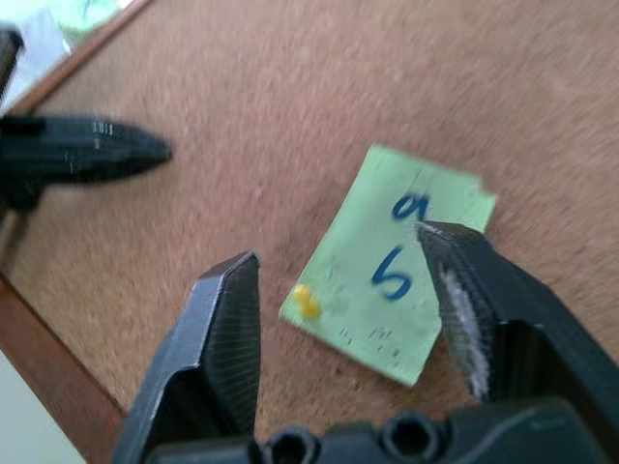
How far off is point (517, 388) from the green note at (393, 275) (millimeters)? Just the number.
71
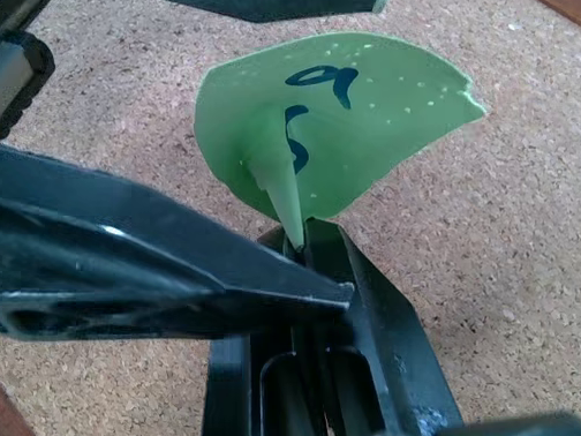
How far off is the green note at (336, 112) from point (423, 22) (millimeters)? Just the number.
137
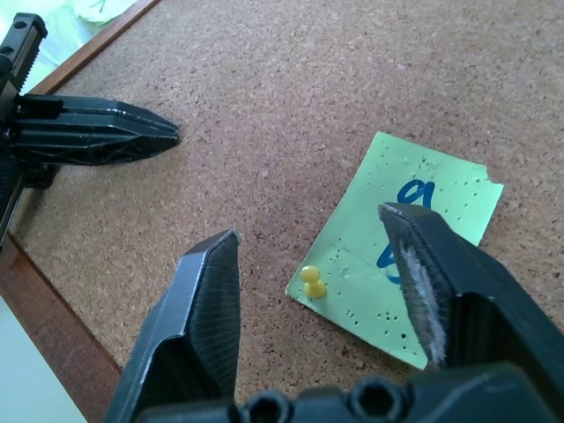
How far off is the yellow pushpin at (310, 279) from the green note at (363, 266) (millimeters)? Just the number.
22
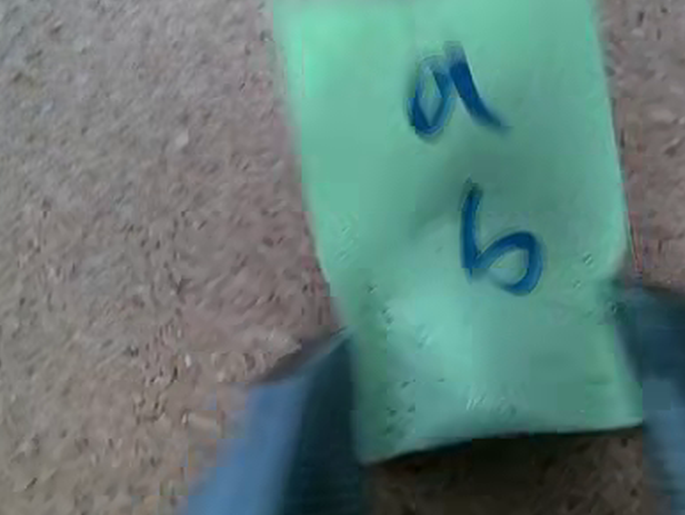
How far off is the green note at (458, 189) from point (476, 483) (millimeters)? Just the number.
44
